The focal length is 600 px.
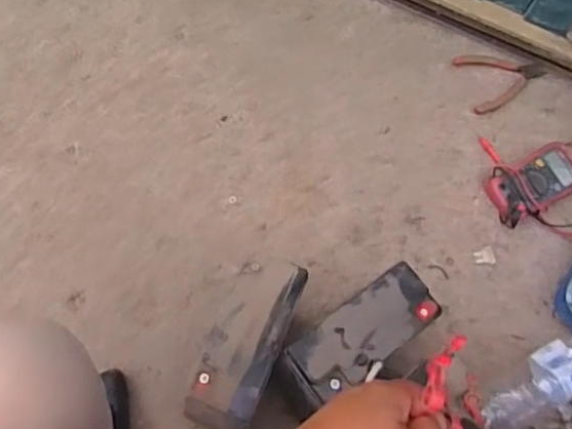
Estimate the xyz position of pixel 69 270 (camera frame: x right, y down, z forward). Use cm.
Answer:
(-30.6, 7.4, 83.3)

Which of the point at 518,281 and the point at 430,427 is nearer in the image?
the point at 430,427

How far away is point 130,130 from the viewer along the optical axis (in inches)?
36.18

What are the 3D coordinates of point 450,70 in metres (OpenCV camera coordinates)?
(0.275, -0.250, 1.004)

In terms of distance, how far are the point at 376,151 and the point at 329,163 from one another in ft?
0.261

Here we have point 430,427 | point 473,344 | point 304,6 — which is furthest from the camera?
point 304,6

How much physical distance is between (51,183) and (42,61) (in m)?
0.228

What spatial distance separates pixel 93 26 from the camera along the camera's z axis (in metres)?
0.977

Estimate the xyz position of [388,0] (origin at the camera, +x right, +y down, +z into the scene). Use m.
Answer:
(0.181, -0.388, 1.040)

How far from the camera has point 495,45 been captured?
1021 mm

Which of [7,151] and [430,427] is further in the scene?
[7,151]

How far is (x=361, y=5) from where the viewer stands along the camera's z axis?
1.032 m

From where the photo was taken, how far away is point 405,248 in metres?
0.903

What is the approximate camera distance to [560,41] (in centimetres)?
104.9

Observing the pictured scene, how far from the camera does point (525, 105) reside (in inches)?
39.26

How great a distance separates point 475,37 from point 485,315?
1.551ft

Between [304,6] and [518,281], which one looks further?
[304,6]

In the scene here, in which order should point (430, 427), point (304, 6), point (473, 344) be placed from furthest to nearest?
point (304, 6) → point (473, 344) → point (430, 427)

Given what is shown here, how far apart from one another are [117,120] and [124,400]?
1.378 feet

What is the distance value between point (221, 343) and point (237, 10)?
60.2 cm

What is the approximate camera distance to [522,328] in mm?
881

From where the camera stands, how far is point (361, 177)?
3.062 feet

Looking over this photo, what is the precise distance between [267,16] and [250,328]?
1.897ft
